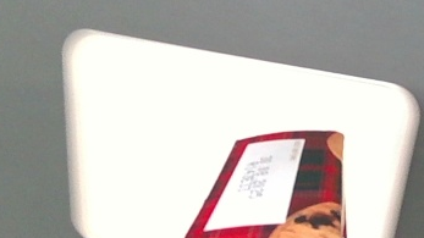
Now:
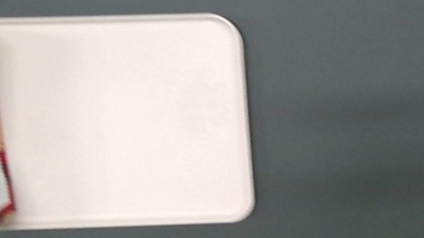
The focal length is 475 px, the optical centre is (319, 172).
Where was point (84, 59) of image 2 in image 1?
[198, 108]
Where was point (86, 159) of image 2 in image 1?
[166, 210]
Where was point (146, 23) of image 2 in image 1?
[278, 89]
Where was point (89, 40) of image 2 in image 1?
[210, 90]
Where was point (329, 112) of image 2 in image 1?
out of view
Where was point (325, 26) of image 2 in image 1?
out of view
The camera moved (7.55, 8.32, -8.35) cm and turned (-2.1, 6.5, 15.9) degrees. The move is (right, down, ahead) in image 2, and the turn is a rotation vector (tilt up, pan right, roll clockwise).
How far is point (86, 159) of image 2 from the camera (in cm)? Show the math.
In image 1: (166, 210)
Lens distortion: small
With the camera's turn undone = (166, 210) rotated by (2.1, -6.5, -15.9) degrees = (120, 244)
Disparity in y = 244 - 159 = 85 px
Pixels from centre = 244 - 172 = 72 px
Depth = (focal length * move down - pixels from centre * move ahead) / disparity = (475 * 8.32 - 72 * (-8.35)) / 85 = (3952 - (-601.2)) / 85 = 4553.2 / 85 = 53.6 cm
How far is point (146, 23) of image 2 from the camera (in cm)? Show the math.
In image 1: (278, 89)
Lens distortion: small
With the camera's turn undone = (278, 89) rotated by (2.1, -6.5, -15.9) degrees = (199, 92)
Disparity in y = 92 - 23 = 69 px
Pixels from centre = 92 - 172 = -80 px
Depth = (focal length * move down - pixels from centre * move ahead) / disparity = (475 * 8.32 - (-80) * (-8.35)) / 69 = (3952 - 668) / 69 = 3284 / 69 = 47.6 cm
